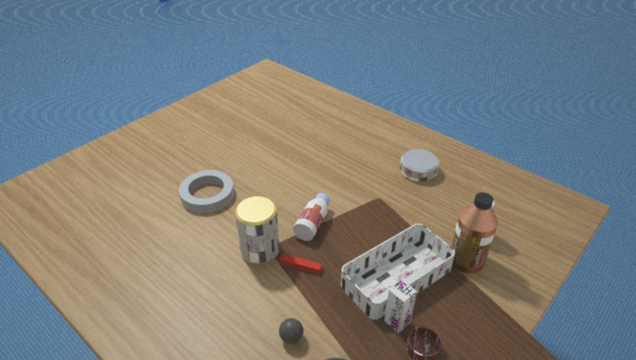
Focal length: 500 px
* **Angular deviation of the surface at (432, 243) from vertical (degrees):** 0
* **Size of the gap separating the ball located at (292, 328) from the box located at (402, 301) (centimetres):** 14
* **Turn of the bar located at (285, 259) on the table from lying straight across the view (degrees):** 19
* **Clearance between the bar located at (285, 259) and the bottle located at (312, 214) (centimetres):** 5
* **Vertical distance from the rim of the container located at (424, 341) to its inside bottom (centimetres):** 2
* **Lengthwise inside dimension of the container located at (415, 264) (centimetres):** 19
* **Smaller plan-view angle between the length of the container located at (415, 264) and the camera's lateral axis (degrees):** 36
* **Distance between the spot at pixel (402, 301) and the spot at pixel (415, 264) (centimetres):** 17
